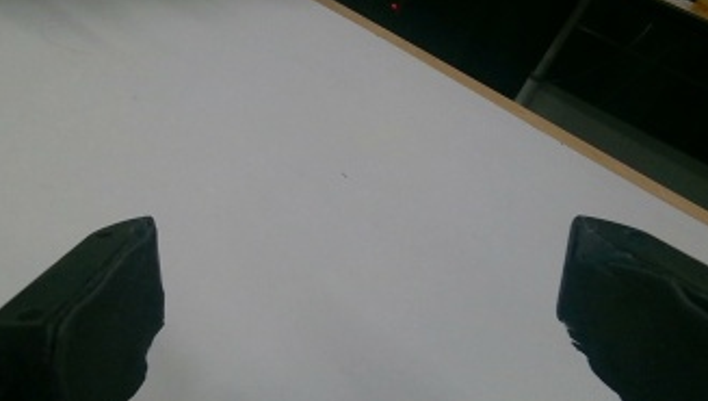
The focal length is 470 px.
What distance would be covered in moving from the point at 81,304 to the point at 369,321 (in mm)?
137

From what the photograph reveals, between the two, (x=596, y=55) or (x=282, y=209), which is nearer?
(x=282, y=209)

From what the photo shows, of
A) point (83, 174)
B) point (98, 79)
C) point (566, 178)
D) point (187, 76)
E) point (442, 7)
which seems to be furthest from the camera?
point (442, 7)

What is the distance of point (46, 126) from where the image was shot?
0.669 feet

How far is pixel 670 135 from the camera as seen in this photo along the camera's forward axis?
4.777 ft

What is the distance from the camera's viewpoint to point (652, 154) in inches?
58.07

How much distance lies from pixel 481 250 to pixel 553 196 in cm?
10.8

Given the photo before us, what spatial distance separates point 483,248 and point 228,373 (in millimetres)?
154

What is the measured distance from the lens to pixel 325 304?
18.6 centimetres

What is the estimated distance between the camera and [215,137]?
243mm

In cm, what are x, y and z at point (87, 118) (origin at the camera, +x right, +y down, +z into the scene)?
(-13.0, -4.0, 21.9)

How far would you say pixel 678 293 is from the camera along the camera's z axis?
71mm

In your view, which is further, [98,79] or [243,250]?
[98,79]

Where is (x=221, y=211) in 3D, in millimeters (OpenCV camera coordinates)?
(-58, 5, 203)

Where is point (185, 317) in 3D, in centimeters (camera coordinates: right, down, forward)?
(-5.9, 4.1, 15.8)

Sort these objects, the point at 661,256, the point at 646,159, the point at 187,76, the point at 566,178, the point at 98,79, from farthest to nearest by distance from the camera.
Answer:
1. the point at 646,159
2. the point at 566,178
3. the point at 187,76
4. the point at 98,79
5. the point at 661,256

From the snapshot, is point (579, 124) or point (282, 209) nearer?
point (282, 209)

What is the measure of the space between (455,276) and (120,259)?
0.18 meters

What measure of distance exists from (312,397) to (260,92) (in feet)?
0.66

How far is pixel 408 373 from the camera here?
175mm

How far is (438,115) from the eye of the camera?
365 mm

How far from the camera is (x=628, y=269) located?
7.9 cm

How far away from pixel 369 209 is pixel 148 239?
0.17 meters
